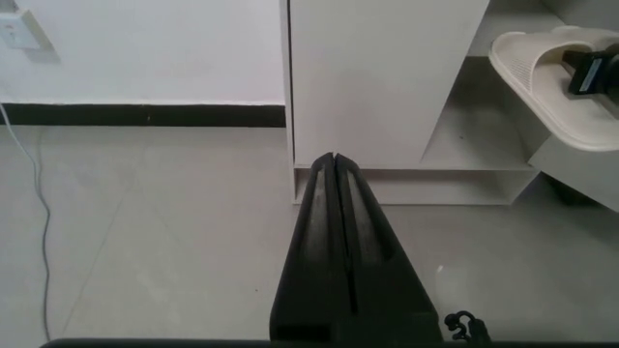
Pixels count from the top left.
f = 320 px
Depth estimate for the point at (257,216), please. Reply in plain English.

The range from the camera to the point at (257,216) is 650 mm.

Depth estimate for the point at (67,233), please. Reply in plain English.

The range from the camera to the point at (67,233) is 622 mm.

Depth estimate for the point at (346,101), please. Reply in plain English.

The range from the camera to the point at (346,101) is 444 mm.

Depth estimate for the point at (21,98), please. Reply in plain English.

The range from the camera to the point at (21,98) is 723 mm.

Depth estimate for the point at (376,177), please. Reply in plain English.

The range from the camera to the point at (376,177) is 670 mm.

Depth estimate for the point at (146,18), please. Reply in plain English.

The range from the camera to the point at (146,18) is 593 mm.

